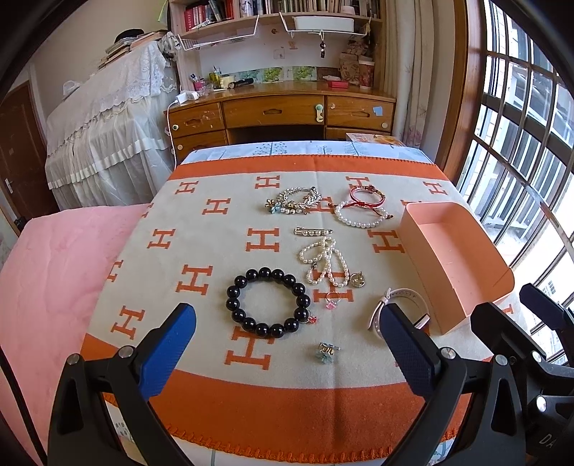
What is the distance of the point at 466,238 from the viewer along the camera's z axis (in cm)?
26.3

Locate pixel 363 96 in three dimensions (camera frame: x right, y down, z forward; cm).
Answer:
(36.0, -67.4, 79.9)

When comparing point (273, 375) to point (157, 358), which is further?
point (273, 375)

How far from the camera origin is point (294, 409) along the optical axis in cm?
16.1

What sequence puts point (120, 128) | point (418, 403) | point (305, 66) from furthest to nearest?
point (305, 66), point (120, 128), point (418, 403)

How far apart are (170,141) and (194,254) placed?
45.27 inches

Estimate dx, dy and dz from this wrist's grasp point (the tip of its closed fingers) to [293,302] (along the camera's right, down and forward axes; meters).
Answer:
(0.010, 0.031, 0.109)

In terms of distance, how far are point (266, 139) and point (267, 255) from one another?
0.96 m

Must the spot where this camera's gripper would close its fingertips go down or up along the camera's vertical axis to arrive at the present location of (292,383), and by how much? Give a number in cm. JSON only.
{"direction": "down", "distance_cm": 9.8}

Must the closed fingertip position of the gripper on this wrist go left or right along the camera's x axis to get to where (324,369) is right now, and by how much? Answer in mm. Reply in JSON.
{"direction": "right", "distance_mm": 38}

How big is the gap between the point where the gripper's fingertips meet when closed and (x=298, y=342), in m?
0.10

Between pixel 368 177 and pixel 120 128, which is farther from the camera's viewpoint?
pixel 120 128

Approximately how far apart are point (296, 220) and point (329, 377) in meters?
0.22

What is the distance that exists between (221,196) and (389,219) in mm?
291

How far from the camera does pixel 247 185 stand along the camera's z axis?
0.40m

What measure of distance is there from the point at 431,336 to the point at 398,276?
8.8 cm

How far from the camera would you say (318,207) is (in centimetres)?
34.6

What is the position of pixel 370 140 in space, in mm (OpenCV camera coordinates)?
(344, -414, 773)

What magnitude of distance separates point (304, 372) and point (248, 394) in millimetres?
59

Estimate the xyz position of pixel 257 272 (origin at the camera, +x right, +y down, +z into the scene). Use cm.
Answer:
(-3.3, 3.4, 25.8)

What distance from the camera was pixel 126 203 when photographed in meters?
1.24

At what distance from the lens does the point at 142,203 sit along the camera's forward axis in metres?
1.25

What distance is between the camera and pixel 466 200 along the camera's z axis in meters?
0.79

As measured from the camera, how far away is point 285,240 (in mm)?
302

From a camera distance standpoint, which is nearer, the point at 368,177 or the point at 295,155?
the point at 368,177

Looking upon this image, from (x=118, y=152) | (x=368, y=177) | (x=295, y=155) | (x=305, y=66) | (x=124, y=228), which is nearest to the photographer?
(x=368, y=177)

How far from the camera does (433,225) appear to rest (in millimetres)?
300
